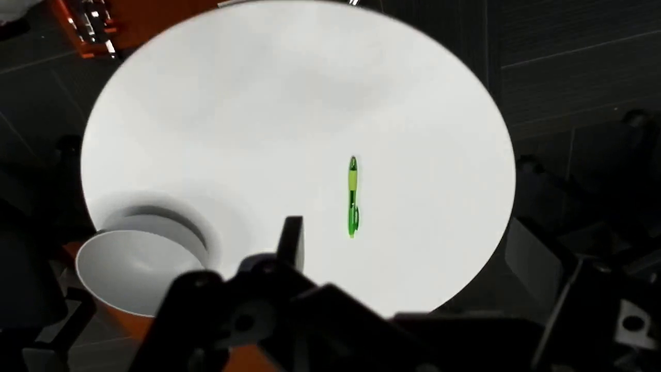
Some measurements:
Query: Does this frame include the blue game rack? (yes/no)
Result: No
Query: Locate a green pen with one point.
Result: [352, 196]
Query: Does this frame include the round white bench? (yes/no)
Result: Yes
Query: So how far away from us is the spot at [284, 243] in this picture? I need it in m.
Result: 0.133 meters
